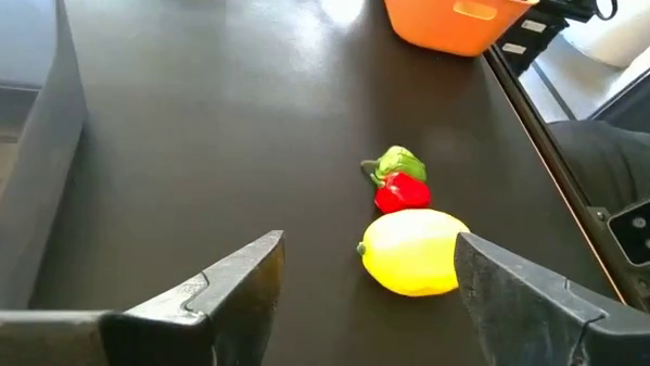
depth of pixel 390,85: 33.4 cm
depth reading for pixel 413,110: 32.3 cm
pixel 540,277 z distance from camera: 7.1 cm
